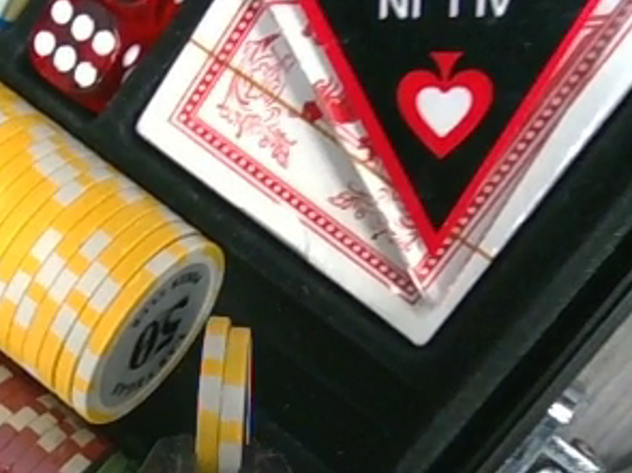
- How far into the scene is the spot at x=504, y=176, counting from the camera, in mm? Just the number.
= 151
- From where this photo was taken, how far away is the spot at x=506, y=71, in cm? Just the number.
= 14.9
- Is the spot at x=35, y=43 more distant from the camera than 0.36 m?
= no
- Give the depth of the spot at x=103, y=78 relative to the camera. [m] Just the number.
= 0.166
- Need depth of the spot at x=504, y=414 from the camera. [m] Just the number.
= 0.151
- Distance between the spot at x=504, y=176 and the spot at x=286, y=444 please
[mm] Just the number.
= 62
